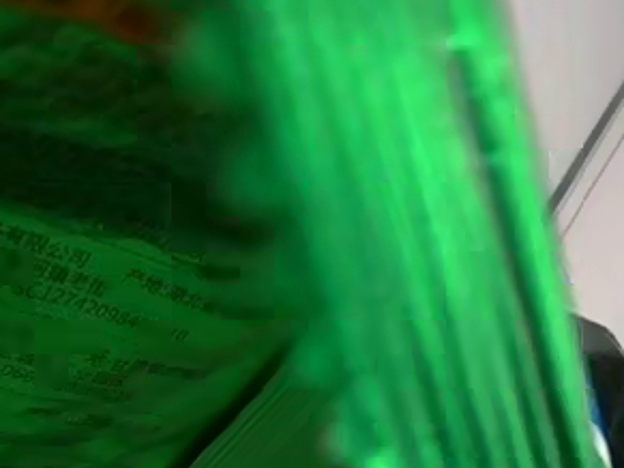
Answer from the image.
[request] How far does the spot at (402, 398) lie from the point of view of this shot? Round it.
[reply] ~6 cm
[request] How far away from the viewer does the spot at (395, 269) sit? Round it.
[reply] ~6 cm
[request] Determine whether the spot at (116, 428) is positioned at a distance of less than 22 cm from the camera. Yes or no?
[reply] yes
[request] From this vantage point, how far off is the spot at (5, 404)? Round it.
[reply] ~11 cm
[request] I'm wondering how far the spot at (5, 404) is from the spot at (402, 398). Round it.
[reply] ~7 cm
[request] depth from camera for the spot at (84, 18)
Round it.
[reply] ~8 cm
